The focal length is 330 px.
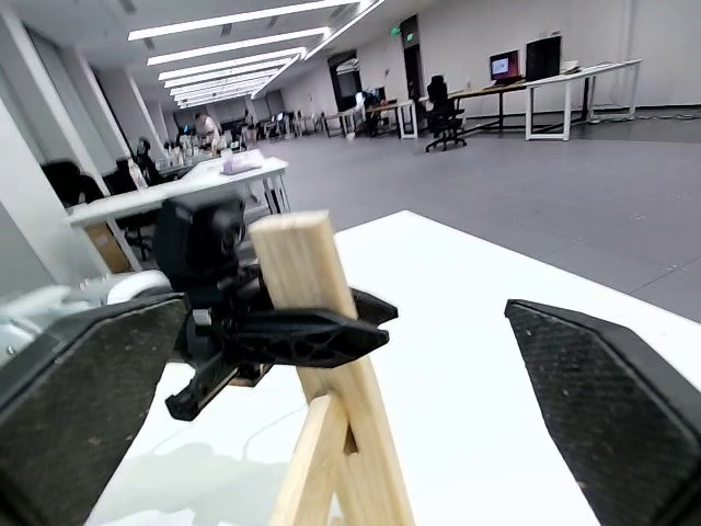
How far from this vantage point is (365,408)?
0.165m

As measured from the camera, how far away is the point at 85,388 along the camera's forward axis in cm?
6.1

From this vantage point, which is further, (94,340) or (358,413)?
(358,413)

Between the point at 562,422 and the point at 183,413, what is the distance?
0.444ft

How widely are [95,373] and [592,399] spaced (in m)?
0.096

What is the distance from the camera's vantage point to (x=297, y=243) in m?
0.142

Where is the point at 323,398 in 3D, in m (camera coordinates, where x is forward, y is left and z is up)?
(0.162, 0.013, -0.057)

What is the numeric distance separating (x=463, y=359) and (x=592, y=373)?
1.034ft

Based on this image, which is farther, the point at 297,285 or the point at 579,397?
the point at 297,285

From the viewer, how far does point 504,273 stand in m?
0.495

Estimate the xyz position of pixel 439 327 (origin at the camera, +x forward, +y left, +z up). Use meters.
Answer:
(0.418, -0.114, -0.057)

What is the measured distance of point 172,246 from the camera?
0.513 feet

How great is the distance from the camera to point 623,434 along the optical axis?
0.057 meters

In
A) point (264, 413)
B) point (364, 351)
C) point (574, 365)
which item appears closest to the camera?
point (574, 365)

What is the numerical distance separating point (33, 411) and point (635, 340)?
0.103 meters

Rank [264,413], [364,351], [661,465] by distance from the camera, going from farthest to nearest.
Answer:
[264,413] → [364,351] → [661,465]

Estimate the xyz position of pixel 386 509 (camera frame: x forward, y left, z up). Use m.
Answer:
(0.182, -0.020, -0.124)

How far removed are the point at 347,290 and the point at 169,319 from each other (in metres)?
0.079

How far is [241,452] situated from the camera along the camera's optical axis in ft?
1.052

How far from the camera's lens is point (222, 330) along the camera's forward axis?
15.7 cm

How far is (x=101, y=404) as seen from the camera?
6.5 centimetres

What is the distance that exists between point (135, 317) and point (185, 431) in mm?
344
